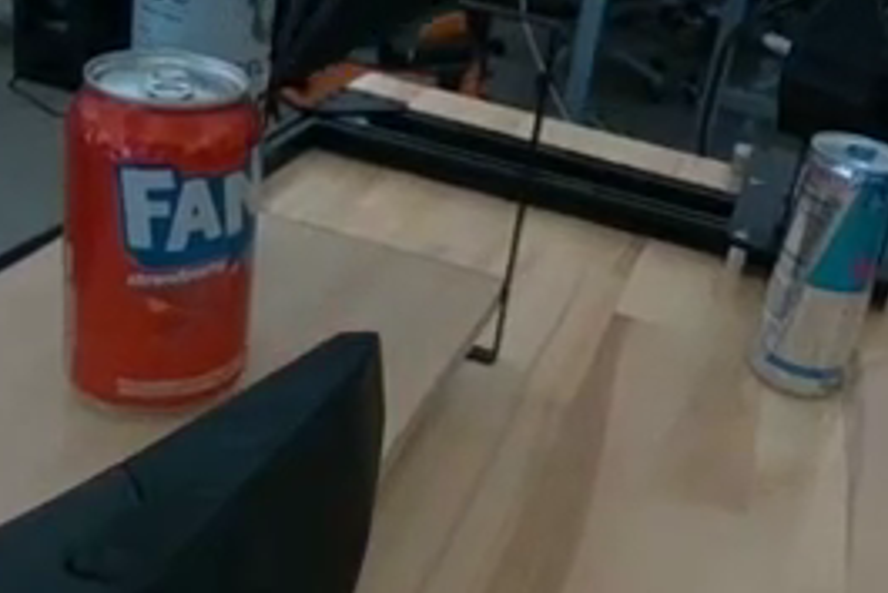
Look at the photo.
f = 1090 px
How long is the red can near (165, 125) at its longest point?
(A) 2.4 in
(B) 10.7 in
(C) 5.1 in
C
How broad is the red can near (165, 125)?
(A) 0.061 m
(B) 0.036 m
A
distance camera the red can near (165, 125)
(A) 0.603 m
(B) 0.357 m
B
